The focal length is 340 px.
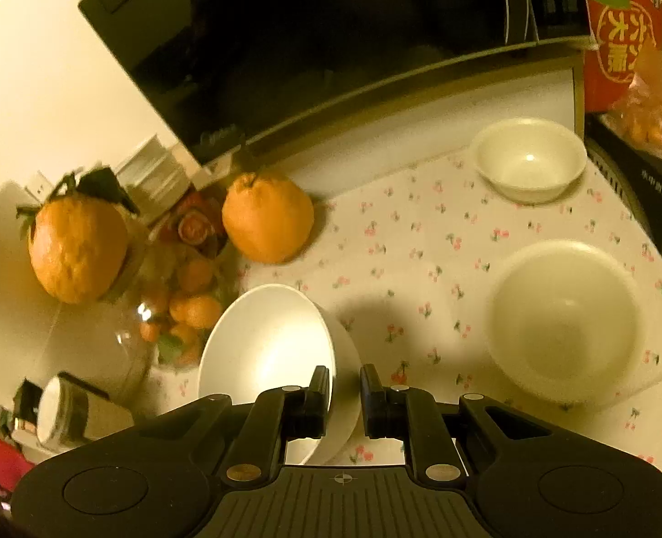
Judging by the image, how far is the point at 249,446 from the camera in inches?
2.51

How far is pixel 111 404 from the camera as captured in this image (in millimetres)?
283

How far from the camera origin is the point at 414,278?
28.7 cm

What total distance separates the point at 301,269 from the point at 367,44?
9.03 inches

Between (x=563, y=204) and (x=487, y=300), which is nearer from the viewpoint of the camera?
(x=487, y=300)

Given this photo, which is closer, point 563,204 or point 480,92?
point 563,204

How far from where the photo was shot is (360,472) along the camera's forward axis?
56mm

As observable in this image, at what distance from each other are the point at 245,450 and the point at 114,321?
0.309 metres

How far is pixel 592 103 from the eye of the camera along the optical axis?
0.404 metres

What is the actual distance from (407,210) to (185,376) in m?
0.292

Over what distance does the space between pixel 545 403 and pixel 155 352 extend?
1.339ft

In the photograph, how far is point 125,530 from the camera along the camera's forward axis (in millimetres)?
34

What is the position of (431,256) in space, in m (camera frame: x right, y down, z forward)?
(0.089, -0.012, 0.294)

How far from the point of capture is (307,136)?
0.368m

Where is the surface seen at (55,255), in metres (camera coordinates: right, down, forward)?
(-0.217, -0.016, 0.204)

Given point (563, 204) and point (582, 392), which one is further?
point (563, 204)

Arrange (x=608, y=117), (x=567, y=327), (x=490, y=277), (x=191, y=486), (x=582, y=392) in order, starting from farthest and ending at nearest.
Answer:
(x=608, y=117), (x=490, y=277), (x=567, y=327), (x=582, y=392), (x=191, y=486)

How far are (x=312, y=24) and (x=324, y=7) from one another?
0.060 feet

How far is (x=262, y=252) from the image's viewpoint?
338 mm

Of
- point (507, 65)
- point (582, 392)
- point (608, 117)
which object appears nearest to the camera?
point (582, 392)

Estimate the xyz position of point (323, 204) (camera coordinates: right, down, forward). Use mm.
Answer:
(-10, -78, 404)

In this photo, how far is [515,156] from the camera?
304 mm

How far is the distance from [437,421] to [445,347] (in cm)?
17.7
